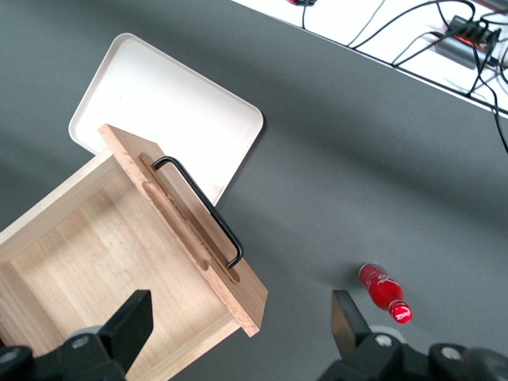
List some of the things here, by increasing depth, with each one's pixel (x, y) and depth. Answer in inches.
wooden drawer: [117, 227]; 18.2 in
red bottle: [385, 292]; 19.2 in
black electronic device: [471, 44]; 23.1 in
white tray: [136, 88]; 26.4 in

